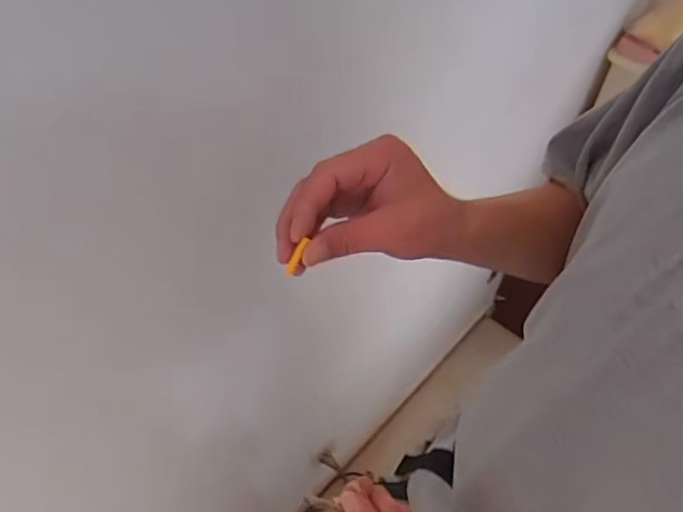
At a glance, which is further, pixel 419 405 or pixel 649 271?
pixel 419 405

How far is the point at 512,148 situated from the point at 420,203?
2.978 ft

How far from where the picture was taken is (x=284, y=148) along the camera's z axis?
3.354 ft

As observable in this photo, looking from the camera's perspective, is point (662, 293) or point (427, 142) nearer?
point (662, 293)

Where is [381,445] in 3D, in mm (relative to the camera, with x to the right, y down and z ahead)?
(115, 559, 1529)

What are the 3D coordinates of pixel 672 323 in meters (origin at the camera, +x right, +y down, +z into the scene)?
(0.157, 0.032, 0.259)

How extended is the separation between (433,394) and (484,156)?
0.753 m

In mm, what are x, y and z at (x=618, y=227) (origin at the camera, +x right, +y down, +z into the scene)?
(168, -18, 330)

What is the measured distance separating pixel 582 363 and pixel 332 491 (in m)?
1.211

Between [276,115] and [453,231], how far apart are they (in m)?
0.649

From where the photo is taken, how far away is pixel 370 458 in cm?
151.0

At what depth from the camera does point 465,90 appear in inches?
40.23

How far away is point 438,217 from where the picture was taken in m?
0.368

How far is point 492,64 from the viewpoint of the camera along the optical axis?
39.08 inches

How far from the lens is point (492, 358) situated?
1657 millimetres

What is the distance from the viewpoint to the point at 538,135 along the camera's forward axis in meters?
1.181

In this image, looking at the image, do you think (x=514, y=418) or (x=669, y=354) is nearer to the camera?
(x=669, y=354)

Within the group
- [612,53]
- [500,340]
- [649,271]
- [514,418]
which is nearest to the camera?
[649,271]

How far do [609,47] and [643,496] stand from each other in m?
1.052

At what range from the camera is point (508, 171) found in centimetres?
122.7

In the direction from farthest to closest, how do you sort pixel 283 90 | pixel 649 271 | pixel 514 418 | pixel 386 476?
pixel 386 476
pixel 283 90
pixel 514 418
pixel 649 271

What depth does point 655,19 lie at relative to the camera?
1030mm

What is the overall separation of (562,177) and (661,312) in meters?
0.229
